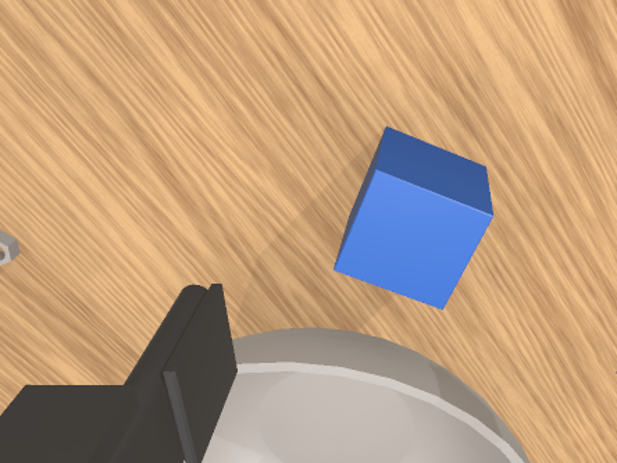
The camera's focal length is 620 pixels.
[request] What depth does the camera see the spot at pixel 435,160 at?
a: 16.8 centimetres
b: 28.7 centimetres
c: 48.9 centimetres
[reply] a
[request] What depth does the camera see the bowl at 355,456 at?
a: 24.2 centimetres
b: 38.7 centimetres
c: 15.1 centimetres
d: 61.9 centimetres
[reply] a
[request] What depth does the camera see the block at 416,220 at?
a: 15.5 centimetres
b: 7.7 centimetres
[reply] a
